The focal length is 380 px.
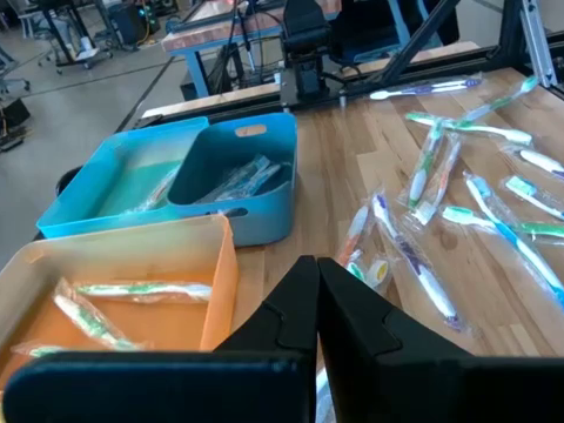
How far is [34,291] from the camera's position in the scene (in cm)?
44.0

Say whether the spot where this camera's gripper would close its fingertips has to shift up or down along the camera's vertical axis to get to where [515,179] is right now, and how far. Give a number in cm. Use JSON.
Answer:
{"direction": "up", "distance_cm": 5.7}

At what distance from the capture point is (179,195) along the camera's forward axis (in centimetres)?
45.3

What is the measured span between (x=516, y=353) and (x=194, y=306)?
0.291 metres

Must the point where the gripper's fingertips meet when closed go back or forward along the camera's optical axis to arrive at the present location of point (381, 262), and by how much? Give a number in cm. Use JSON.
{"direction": "forward", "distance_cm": 26.3}

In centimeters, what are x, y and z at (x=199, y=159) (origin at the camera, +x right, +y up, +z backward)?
(-11.6, 7.3, -53.1)

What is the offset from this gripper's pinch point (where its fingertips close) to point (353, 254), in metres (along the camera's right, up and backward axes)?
(0.060, -0.022, -0.264)

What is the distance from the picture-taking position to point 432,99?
0.646 metres

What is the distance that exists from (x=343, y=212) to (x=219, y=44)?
4.658ft

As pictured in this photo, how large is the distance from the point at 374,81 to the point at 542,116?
0.281m

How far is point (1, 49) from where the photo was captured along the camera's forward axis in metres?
4.926

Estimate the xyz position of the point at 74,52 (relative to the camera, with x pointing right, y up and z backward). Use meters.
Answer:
(-2.945, 2.261, -5.357)

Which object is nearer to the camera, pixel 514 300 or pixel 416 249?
pixel 514 300

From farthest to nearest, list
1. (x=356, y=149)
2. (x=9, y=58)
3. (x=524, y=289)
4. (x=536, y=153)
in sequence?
1. (x=9, y=58)
2. (x=356, y=149)
3. (x=536, y=153)
4. (x=524, y=289)

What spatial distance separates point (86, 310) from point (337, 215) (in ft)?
0.999

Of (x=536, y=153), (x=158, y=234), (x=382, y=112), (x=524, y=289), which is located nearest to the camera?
(x=524, y=289)

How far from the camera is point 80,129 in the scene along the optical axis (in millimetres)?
3580

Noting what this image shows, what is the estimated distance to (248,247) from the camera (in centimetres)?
45.5

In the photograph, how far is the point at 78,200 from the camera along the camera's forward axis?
0.547 m

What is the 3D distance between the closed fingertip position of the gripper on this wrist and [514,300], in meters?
0.291

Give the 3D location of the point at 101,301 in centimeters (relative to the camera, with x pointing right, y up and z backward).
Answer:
(-20.5, -10.2, -42.7)

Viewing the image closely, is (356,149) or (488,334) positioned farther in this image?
(356,149)

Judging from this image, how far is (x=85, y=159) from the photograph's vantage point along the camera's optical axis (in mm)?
3007

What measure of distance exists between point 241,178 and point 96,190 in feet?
0.815

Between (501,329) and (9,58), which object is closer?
(501,329)

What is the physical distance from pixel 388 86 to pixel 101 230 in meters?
0.548

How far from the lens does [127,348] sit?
1.176ft
